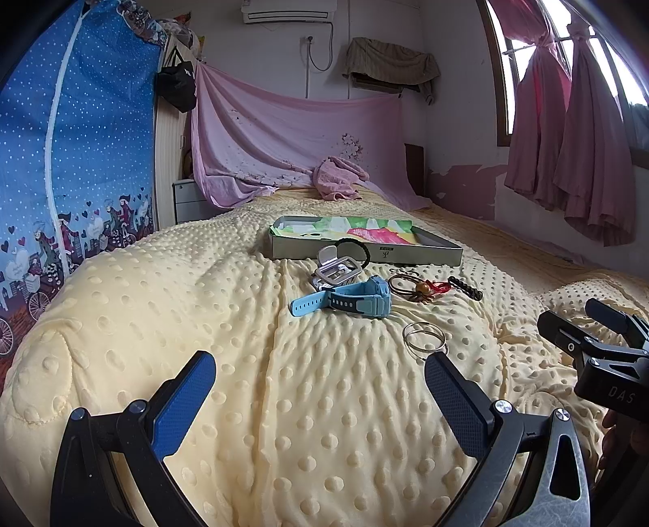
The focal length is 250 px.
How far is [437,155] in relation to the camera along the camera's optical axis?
1678 mm

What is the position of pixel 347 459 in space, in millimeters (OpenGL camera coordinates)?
(16, -111, -127)

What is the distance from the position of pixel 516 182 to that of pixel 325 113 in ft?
4.759

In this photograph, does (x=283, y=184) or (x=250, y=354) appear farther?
(x=283, y=184)

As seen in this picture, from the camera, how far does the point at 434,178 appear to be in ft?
5.853

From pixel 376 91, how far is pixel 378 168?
0.730 metres

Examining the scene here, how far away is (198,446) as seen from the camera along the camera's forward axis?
11.9 cm

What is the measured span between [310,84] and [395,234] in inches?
70.03

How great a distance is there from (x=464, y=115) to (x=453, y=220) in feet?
2.731

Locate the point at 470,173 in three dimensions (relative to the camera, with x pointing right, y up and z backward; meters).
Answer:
(0.998, 0.728, -1.336)

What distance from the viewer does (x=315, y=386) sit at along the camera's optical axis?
180 millimetres

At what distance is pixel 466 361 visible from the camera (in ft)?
0.639

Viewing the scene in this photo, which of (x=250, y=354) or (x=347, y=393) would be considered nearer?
(x=347, y=393)

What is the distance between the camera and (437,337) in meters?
0.229

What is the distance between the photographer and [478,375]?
17.5 centimetres

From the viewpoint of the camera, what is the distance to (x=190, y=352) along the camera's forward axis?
164 millimetres

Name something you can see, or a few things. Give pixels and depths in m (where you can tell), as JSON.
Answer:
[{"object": "light-blue watch", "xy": [349, 299], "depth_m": 0.268}, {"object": "red-and-brown cord bracelet", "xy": [422, 287]}, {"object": "pink towel", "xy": [339, 185], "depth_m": 1.350}, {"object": "black braided strap", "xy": [467, 288], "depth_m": 0.304}, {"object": "blue patterned curtain", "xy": [73, 154]}, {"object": "grey shallow tray", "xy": [419, 256], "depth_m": 0.401}]

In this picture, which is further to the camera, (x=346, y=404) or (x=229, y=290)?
(x=229, y=290)
